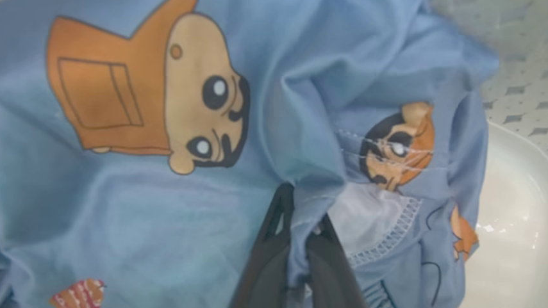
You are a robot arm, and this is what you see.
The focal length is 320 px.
- distance from camera to the spot at (543,161) in m? Roughly is fine. Tell me briefly.
- Roughly 0.12 m.
- which one closer to camera, the spot at (324,38) or the spot at (469,247)? Tell me briefly.
- The spot at (324,38), I think.
- Work out how far the spot at (262,61) is from the camera's viewpoint. Measure in m. Roughly is fine. Tell me briefly.
- Looks like 0.09 m.
- how far between the spot at (244,55) and the spot at (324,38)
Measure in m. Roughly is fine. Tell me briefly.
- Best guess: 0.02 m.
- What's the as-the-crow-flies distance from the spot at (272,69) to the spot at (421,208) in m? Roughly is fine. Tell me briefly.
- ~0.07 m
- Can you tell how far the spot at (421,208) is from the camera in m? Roughly is fine. Tell me briefly.
- That's 0.10 m.
- Work out how far the spot at (272,69) is from the camera's viewpoint. Measure in m. Roughly is fine. Tell me briefly.
- Close to 0.08 m.
- Give me the range from the camera to the spot at (244,55). Measure in m. Roughly is fine. Tell me briefly.
- 0.09 m.
